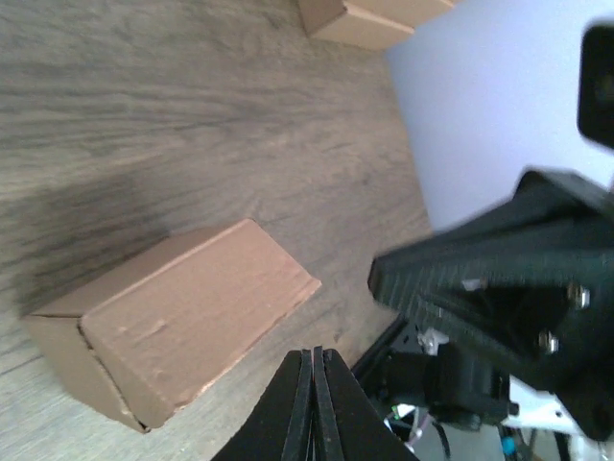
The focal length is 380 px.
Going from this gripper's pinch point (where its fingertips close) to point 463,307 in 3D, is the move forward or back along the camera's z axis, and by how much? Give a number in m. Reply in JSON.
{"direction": "forward", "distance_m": 0.048}

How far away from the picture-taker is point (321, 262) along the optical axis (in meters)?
0.428

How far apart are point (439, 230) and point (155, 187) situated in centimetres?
55.3

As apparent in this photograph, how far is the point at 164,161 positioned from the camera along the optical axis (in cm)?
30.2

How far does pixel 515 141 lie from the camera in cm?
58.6

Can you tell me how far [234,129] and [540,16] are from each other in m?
0.466

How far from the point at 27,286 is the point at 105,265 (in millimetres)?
46

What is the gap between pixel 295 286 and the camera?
20.9 cm

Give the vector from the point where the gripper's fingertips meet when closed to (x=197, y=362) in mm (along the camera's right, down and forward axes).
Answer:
(-48, 19, 60)

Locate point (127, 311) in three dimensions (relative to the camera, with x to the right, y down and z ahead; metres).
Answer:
(-0.079, 0.033, 0.161)

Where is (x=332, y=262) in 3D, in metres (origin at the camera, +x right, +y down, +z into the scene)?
(0.025, 0.034, 0.443)

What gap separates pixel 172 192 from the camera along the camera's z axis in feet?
0.994

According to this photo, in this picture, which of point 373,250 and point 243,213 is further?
point 373,250

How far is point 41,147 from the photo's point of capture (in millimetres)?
239

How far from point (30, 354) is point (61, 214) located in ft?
0.286

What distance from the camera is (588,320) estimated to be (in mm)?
122

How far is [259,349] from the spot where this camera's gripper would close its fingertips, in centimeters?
26.7

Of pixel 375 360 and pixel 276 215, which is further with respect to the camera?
pixel 375 360

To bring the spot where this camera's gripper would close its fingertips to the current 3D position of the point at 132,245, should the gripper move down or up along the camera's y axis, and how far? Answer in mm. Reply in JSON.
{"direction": "up", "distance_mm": 26}

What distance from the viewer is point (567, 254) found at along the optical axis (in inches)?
4.47

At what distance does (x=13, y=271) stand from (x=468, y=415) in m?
0.399

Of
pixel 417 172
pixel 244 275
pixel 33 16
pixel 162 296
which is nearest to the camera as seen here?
pixel 162 296

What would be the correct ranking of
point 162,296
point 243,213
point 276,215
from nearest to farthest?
point 162,296 → point 243,213 → point 276,215

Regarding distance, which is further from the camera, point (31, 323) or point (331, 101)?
point (331, 101)

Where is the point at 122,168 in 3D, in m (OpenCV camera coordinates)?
(-0.139, -0.048, 0.275)

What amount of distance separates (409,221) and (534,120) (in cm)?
23.9

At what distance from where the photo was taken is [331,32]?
467mm
